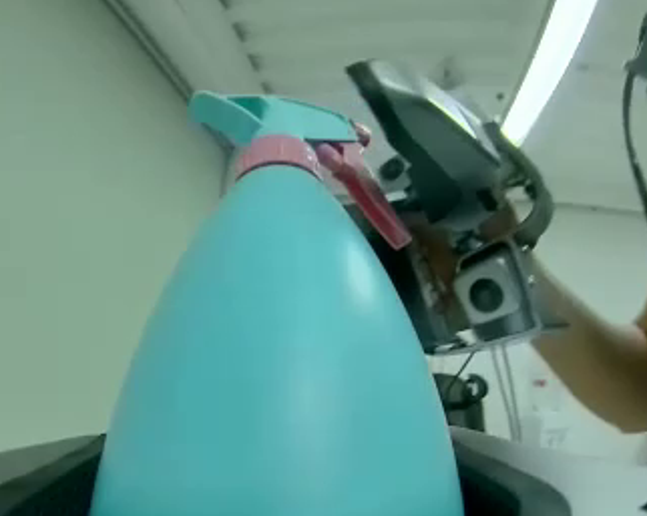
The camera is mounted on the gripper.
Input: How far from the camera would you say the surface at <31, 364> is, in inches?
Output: Roughly 27.5 inches.
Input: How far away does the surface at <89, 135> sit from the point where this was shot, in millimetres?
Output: Roughly 965 millimetres.
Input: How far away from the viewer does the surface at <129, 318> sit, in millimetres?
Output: Roughly 1212 millimetres.
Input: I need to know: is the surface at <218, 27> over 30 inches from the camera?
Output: Yes.
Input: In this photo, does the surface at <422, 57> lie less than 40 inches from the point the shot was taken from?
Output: No.
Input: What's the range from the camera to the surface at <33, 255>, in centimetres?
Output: Roughly 73.9 centimetres.
